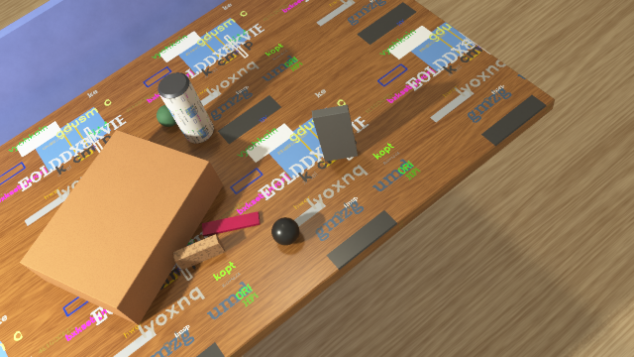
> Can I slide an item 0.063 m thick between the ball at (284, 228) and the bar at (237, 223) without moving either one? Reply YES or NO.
NO.
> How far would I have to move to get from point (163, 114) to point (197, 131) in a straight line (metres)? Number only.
0.079
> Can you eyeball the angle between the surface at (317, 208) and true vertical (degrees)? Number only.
90
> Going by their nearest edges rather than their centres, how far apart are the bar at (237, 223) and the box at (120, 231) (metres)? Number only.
0.006
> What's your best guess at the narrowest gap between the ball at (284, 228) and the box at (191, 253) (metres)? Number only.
0.080
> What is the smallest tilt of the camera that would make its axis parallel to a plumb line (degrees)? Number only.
33
